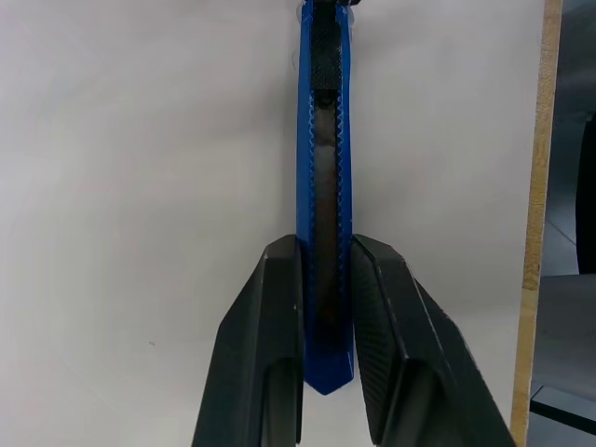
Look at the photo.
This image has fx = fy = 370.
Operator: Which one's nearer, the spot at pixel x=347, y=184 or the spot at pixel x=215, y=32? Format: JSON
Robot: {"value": "spot at pixel x=347, y=184"}
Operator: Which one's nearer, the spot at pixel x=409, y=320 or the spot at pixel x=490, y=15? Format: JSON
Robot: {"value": "spot at pixel x=409, y=320"}
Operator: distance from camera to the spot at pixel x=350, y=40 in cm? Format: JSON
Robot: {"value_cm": 10.5}
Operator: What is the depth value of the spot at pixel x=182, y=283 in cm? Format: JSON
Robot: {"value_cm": 10.5}
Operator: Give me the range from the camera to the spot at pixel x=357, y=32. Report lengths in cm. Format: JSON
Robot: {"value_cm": 10.9}
